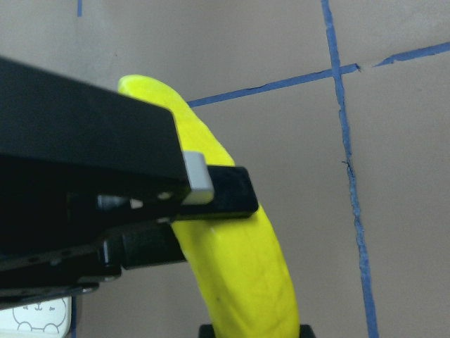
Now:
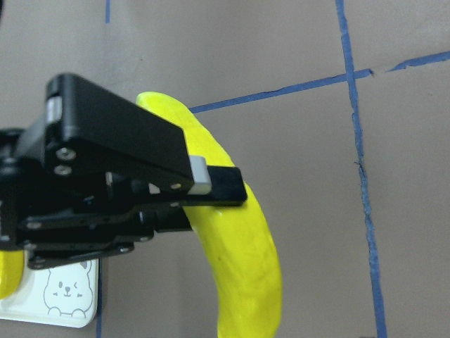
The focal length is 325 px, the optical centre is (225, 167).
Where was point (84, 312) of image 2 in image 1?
[57, 327]
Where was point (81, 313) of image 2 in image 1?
[54, 327]
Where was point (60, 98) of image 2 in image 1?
moved
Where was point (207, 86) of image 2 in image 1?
[186, 82]
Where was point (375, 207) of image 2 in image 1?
[365, 208]
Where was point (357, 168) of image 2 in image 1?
[345, 168]
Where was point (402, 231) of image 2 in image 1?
[393, 233]
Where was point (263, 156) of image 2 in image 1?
[247, 156]
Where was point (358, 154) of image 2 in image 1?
[346, 153]
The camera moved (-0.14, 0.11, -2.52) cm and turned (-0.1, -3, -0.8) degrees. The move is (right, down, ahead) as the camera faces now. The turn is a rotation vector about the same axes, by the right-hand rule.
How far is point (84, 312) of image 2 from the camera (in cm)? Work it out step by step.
In image 1: (57, 327)
Lens distortion: small
Without the rotation = (57, 327) rotated by (0.1, 3, 0.8) degrees = (76, 320)
Parallax in x = 76 - 84 = -8 px, too small to triangulate
Depth ≈ 51.2 cm
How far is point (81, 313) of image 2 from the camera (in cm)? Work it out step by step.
In image 1: (54, 327)
Lens distortion: small
Without the rotation = (54, 327) rotated by (0.1, 3, 0.8) degrees = (73, 320)
Parallax in x = 73 - 81 = -8 px, too small to triangulate
Depth ≈ 51.5 cm
